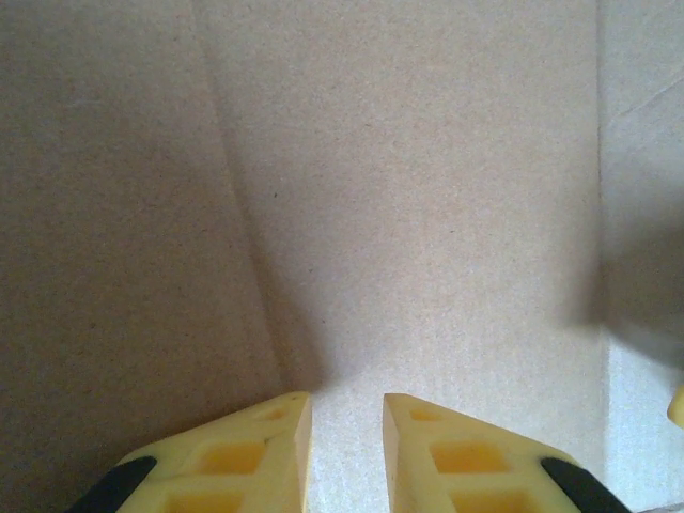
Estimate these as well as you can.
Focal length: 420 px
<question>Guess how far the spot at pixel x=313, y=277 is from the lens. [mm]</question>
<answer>100 millimetres</answer>
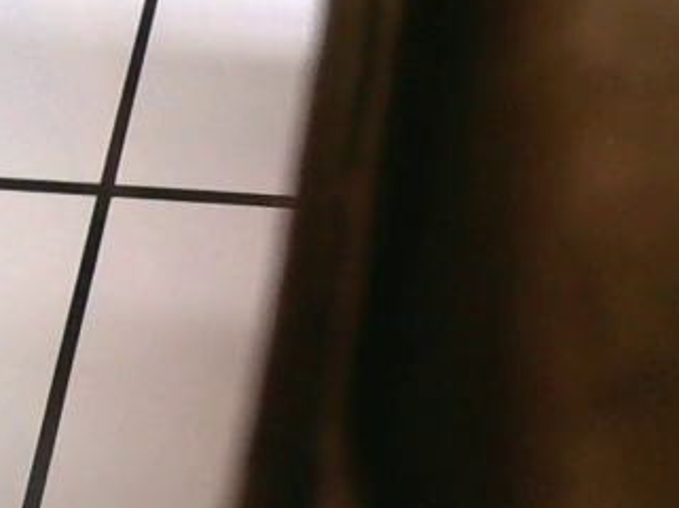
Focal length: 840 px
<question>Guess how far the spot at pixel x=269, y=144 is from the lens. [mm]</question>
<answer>223 millimetres</answer>
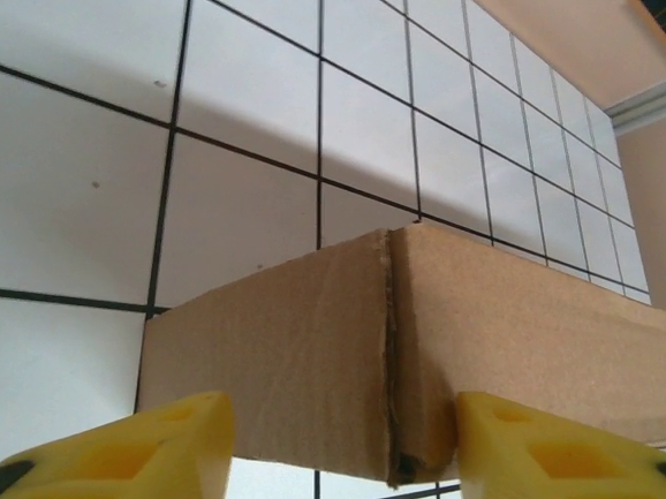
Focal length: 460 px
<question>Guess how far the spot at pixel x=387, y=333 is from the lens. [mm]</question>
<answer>98 millimetres</answer>
